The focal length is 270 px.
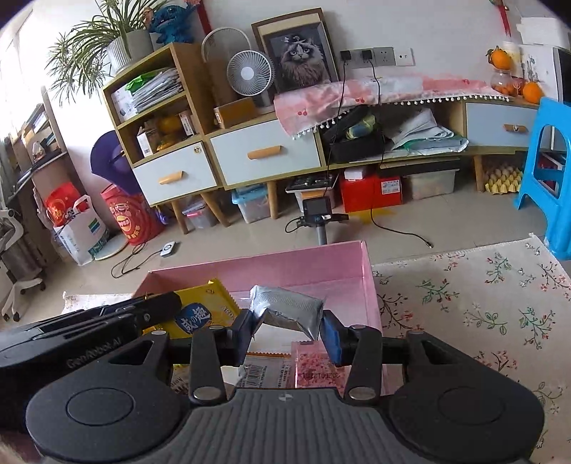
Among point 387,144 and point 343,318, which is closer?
point 343,318

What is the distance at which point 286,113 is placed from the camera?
0.783 m

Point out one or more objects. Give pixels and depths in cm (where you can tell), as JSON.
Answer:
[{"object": "pink box", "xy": [314, 264], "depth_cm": 25.5}, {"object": "pink-speckled packet", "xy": [321, 368], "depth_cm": 16.4}, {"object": "yellow packet", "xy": [203, 314]}, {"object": "floral tablecloth", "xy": [482, 303], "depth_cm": 19.1}, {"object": "silver foil packet", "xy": [286, 307], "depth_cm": 12.9}]

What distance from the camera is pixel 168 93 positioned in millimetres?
750

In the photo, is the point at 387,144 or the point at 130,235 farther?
the point at 130,235

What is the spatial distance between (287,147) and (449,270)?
2.440 ft

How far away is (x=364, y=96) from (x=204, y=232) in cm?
85.9

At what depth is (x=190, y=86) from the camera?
0.761 meters

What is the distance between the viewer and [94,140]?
1138mm

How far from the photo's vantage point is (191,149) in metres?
0.885

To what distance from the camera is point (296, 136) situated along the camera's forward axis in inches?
32.35

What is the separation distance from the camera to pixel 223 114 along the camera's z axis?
0.806 m

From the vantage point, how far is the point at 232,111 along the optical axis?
81.3 centimetres

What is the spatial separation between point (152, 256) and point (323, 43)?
1.174m

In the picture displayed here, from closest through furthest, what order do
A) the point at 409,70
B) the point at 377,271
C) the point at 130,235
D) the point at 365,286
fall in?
the point at 365,286
the point at 377,271
the point at 409,70
the point at 130,235

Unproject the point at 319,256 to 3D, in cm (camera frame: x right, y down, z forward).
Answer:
(3.1, 0.5, 25.0)

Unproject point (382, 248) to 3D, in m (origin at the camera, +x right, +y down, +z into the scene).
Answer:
(0.293, -0.009, 0.779)

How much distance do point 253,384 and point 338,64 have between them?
1101 millimetres
